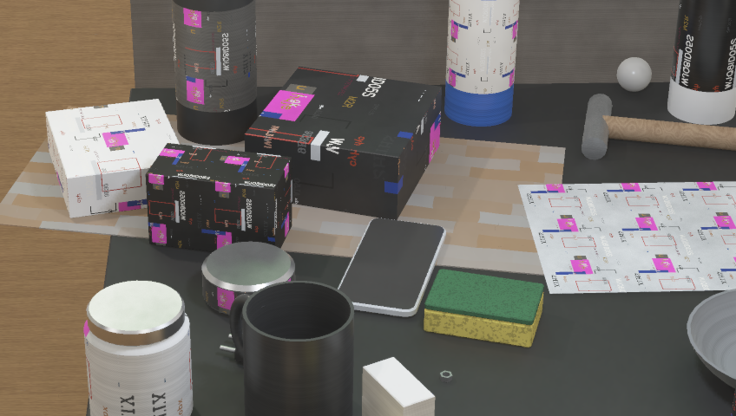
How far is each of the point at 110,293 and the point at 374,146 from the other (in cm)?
39.2

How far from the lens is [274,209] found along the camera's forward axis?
1.567m

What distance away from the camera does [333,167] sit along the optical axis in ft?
5.429

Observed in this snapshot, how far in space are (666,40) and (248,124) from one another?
62.7cm

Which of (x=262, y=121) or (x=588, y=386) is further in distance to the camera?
(x=262, y=121)

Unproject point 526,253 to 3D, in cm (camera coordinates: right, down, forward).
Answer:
(15.3, 4.4, 161.3)

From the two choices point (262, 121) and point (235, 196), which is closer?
point (235, 196)

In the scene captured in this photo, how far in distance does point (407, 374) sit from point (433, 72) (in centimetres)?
88.9

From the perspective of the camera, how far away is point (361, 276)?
1555 millimetres

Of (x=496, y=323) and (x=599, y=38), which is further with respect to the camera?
(x=599, y=38)

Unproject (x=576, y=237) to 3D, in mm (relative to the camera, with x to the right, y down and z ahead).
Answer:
(205, 29, 1640)

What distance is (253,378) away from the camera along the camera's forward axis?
133.7cm

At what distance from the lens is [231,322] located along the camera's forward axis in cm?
140.2

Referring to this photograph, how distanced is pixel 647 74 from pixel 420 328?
56.3 centimetres

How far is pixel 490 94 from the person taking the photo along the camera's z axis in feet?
6.017

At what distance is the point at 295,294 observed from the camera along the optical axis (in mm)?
1379

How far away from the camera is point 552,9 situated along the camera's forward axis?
2116 millimetres

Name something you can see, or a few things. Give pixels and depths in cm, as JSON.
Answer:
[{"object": "can", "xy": [243, 272], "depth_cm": 151.0}, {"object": "ball", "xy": [634, 74], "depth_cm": 191.1}]
